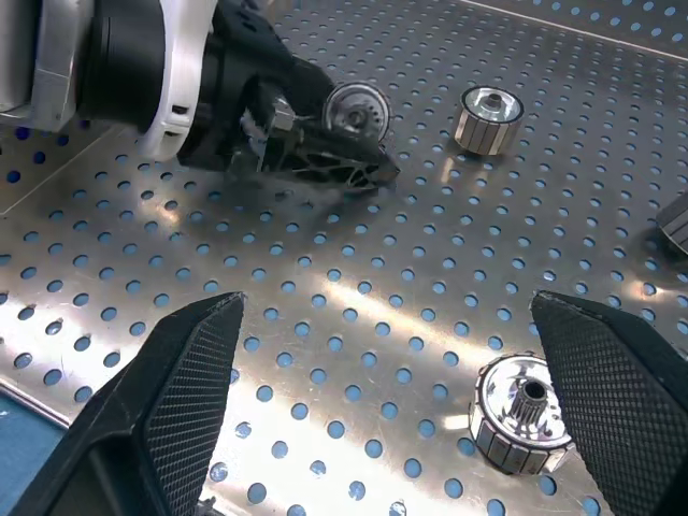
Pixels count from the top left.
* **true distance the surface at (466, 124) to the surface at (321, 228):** 106 millimetres.
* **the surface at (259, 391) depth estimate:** 167 millimetres.
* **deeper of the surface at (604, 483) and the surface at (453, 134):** The surface at (453, 134).
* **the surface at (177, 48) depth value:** 141 millimetres.
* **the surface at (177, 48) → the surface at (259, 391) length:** 127 millimetres.
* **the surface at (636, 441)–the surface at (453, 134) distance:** 226 millimetres.
